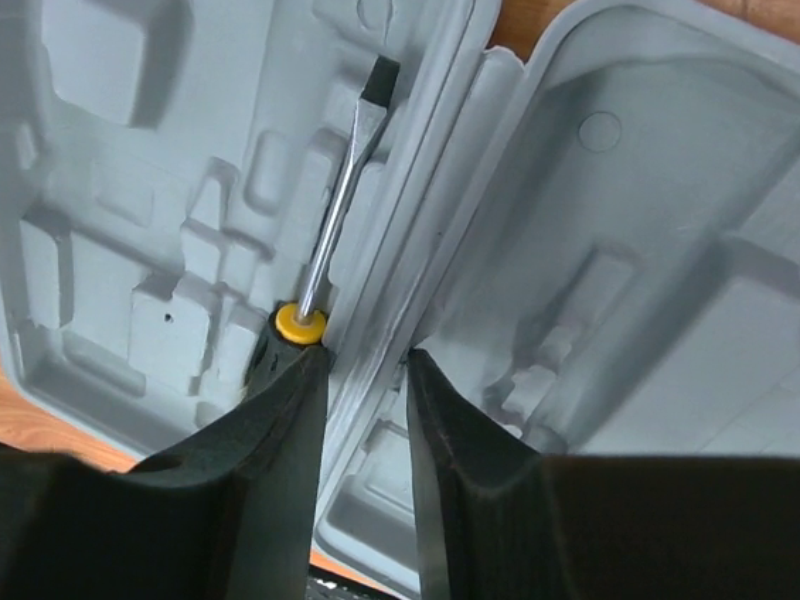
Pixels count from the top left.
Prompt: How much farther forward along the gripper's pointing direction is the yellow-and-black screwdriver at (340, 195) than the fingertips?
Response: Approximately 2 cm.

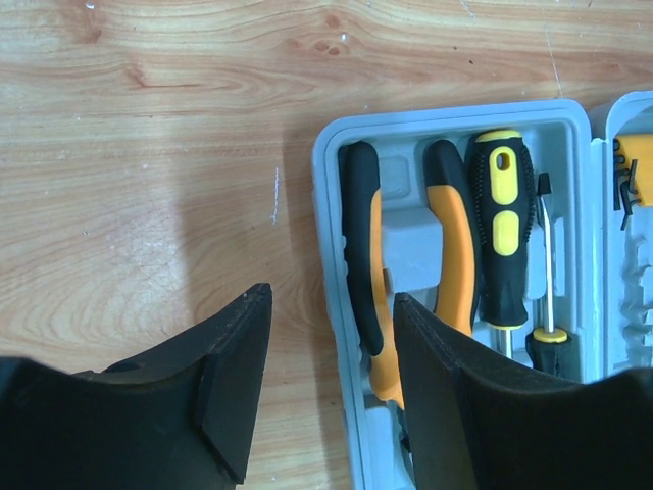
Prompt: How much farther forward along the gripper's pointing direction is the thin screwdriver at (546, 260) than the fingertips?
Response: Approximately 3 cm.

